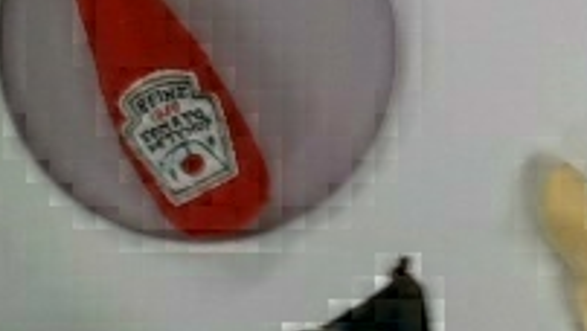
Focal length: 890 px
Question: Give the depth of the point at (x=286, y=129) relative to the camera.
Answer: I'd say 55.0cm.

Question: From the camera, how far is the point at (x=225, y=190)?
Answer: Maybe 51.3cm.

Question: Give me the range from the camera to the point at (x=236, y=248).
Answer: Estimated at 55.5cm.

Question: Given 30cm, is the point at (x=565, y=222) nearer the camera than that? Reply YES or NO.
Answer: NO.

